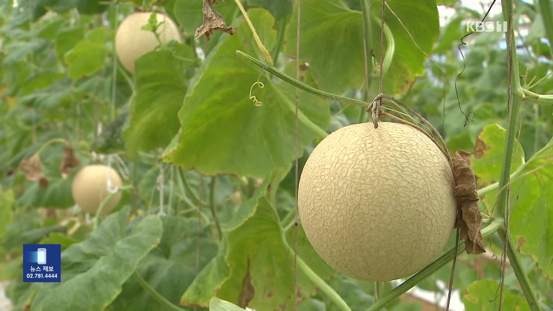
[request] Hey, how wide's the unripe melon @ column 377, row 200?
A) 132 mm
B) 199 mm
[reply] A
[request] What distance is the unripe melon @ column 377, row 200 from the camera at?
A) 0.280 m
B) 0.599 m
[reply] B
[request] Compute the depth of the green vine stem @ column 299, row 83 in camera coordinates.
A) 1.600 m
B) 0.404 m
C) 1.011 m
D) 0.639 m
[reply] D
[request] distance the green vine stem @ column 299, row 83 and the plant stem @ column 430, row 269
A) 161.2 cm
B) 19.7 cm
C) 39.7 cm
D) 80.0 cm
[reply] B
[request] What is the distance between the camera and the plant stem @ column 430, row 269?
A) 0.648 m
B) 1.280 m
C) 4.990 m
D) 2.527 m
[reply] A
